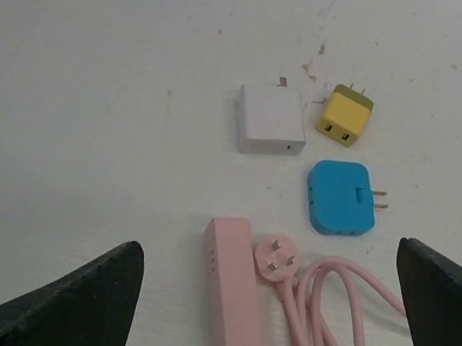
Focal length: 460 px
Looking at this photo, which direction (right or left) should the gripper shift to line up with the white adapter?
left
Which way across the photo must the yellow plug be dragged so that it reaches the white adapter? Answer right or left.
left
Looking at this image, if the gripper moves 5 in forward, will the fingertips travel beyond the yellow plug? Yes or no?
no
